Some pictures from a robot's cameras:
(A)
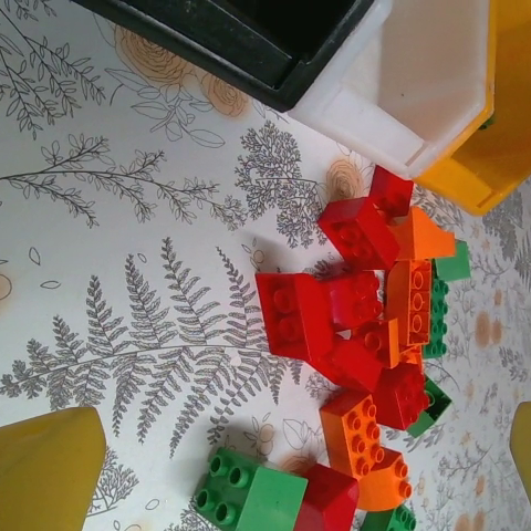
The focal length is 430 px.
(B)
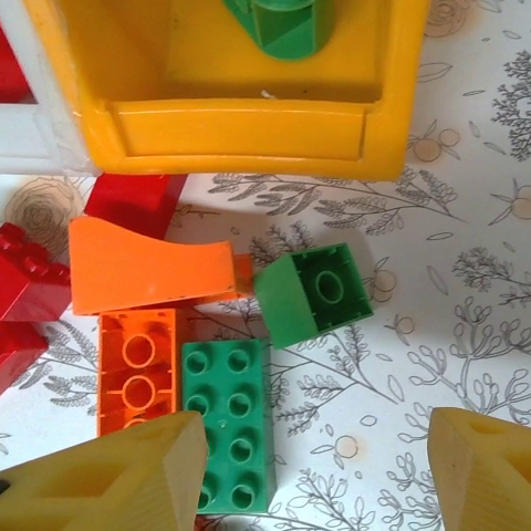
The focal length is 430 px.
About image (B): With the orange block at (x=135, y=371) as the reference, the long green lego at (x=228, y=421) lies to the right in the picture.
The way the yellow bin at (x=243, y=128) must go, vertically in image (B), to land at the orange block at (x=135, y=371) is down.
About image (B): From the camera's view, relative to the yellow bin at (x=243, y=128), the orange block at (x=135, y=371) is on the left.
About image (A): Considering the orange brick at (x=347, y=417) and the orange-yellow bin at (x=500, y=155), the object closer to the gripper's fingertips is the orange brick.
